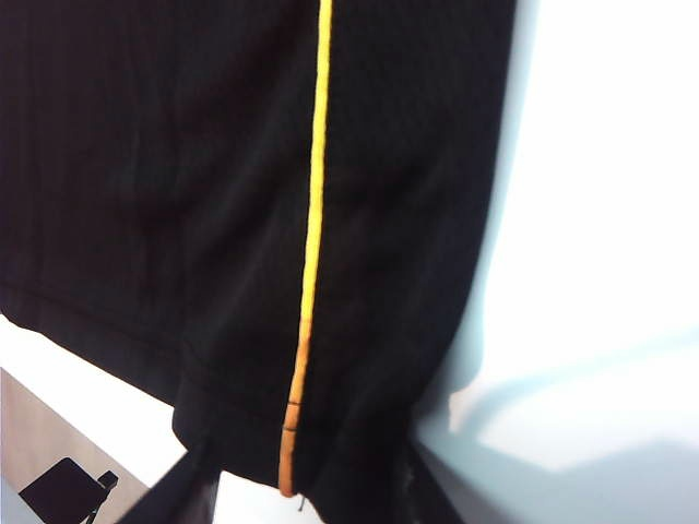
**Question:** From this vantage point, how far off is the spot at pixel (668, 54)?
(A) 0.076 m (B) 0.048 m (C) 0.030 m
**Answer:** A

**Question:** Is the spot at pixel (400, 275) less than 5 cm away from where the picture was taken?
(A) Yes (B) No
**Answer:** B

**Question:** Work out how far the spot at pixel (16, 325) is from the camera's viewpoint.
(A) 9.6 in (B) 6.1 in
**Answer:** A

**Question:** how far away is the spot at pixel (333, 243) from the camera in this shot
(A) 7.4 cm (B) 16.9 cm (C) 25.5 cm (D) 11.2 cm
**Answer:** D

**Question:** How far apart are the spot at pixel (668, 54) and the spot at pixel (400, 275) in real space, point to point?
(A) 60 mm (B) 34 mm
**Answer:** A

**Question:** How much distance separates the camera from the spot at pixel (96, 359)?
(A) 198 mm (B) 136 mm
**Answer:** A

